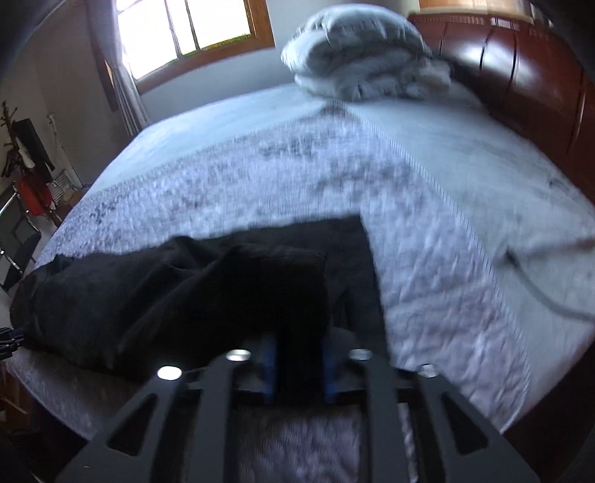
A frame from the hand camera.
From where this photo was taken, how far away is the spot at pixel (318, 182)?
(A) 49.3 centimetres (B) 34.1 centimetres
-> (B)
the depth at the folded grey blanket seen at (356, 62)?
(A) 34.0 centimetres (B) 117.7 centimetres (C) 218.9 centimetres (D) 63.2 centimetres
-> (D)
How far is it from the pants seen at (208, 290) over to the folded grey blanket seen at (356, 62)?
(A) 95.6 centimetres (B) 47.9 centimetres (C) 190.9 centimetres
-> (A)
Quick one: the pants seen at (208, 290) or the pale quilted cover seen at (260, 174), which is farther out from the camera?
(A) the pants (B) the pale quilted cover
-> (B)
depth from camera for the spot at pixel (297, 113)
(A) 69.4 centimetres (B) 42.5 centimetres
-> (A)
